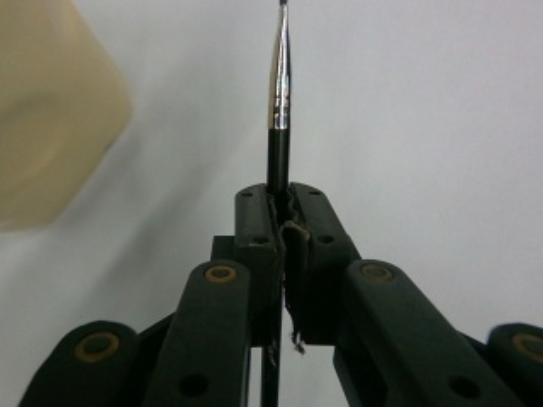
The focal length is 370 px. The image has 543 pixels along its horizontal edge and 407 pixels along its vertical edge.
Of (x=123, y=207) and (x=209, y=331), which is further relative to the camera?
(x=123, y=207)

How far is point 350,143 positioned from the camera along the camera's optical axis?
0.178 m

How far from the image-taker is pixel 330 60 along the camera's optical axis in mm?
180

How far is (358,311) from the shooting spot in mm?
69

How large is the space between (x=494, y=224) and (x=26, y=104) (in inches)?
7.72

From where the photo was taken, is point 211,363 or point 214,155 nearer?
point 211,363

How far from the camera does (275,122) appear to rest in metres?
0.100

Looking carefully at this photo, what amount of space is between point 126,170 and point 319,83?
0.101m

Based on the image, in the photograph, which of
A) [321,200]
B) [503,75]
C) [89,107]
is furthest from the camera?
[503,75]

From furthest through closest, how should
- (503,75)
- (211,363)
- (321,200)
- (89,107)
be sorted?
(503,75)
(89,107)
(321,200)
(211,363)

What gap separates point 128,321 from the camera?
162 millimetres

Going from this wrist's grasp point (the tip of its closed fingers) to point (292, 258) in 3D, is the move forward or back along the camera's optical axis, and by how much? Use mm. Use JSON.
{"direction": "back", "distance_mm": 25}

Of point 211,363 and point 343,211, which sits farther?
point 343,211

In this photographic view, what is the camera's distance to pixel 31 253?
16.0 centimetres

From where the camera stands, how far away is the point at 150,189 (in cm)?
16.8

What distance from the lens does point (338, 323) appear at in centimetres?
8.2

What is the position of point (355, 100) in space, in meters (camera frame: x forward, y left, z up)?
(0.180, -0.040, 0.049)

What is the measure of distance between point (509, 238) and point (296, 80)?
0.126m

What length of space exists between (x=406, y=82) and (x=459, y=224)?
0.073 meters

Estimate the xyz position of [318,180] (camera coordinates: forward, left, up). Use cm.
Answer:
(17.6, -2.1, 1.1)

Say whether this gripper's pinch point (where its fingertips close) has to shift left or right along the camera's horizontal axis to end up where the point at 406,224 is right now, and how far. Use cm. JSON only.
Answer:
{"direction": "right", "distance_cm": 6.2}

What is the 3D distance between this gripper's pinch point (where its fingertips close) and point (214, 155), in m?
0.071

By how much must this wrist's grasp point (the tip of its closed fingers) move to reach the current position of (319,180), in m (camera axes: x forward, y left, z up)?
(0.062, -0.022, 0.018)

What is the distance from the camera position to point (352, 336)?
0.076 meters

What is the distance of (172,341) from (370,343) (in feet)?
0.109

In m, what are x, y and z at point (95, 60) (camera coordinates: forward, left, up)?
(0.114, 0.056, 0.046)
